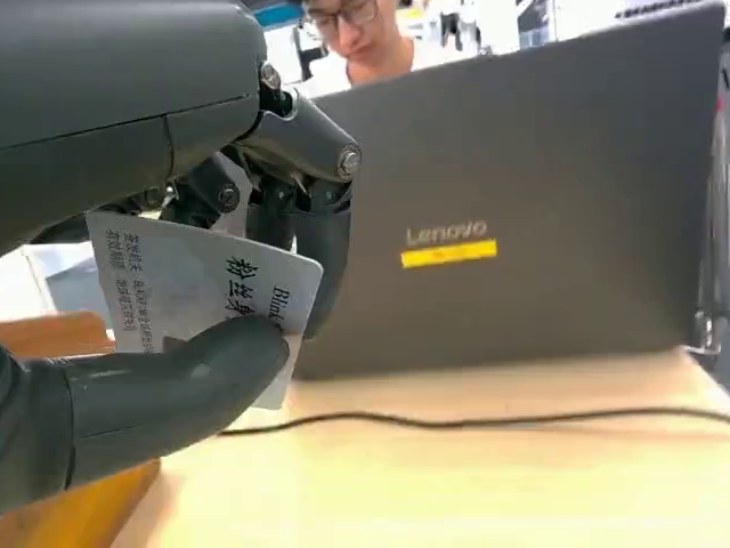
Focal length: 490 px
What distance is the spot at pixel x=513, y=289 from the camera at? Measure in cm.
about 40.2 centimetres
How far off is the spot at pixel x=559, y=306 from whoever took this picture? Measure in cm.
about 40.6 centimetres
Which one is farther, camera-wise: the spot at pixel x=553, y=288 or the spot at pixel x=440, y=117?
the spot at pixel x=553, y=288
